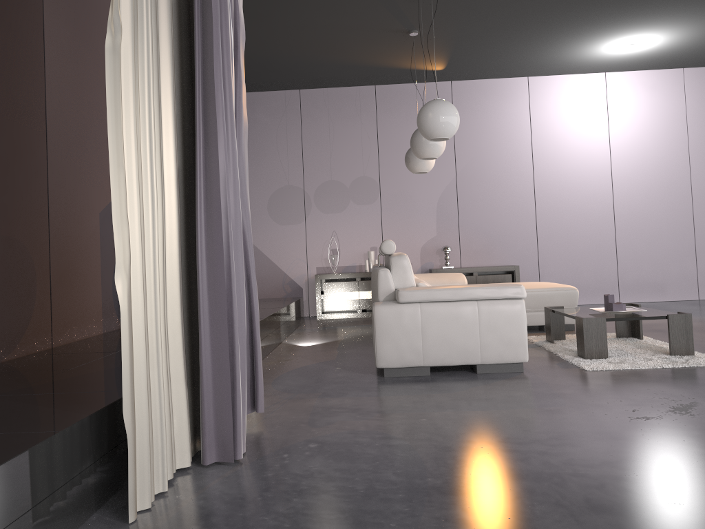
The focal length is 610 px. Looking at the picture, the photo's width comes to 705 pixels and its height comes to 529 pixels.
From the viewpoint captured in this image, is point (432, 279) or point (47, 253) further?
point (432, 279)

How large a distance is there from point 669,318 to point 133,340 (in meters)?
3.43

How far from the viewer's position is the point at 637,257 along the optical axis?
7.84 meters

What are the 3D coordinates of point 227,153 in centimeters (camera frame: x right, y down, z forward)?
(-50, -32, 244)

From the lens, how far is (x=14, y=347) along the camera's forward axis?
3.18 m

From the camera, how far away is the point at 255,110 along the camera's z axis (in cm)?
809

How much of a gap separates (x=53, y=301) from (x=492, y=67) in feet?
19.0

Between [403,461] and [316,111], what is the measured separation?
6391 mm

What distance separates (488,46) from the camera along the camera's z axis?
6725mm

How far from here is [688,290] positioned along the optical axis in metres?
7.80

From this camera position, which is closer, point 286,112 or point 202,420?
point 202,420

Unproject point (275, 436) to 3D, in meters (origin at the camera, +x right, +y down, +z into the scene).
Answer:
(-0.33, 0.86, 2.59)

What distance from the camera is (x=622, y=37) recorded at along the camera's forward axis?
6.63 meters

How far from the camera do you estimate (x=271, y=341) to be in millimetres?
5063

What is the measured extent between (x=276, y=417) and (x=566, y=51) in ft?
19.0

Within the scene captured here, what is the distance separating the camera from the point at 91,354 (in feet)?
10.5

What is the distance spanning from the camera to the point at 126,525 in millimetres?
1760

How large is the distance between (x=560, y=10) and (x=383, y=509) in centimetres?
532

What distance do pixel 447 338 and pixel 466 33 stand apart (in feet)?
12.5

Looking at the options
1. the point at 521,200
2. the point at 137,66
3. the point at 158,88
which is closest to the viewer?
the point at 137,66

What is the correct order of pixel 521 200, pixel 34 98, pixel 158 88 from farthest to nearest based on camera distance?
pixel 521 200
pixel 34 98
pixel 158 88

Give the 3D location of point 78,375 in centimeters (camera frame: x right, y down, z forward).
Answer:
(-116, 59, 258)

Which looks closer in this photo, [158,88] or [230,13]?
[158,88]
